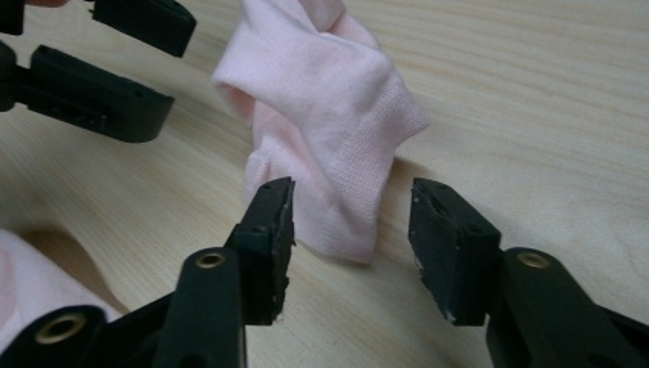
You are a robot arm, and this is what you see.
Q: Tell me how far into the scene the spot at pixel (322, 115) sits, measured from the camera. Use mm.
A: 111
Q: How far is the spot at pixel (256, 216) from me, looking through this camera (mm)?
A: 76
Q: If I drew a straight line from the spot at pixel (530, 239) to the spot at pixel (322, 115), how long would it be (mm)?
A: 83
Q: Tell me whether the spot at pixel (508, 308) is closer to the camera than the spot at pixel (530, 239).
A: Yes.
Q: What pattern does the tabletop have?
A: light wood grain
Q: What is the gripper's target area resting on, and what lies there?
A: pink fabric on a wooden surface
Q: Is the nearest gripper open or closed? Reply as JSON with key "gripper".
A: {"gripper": "open"}
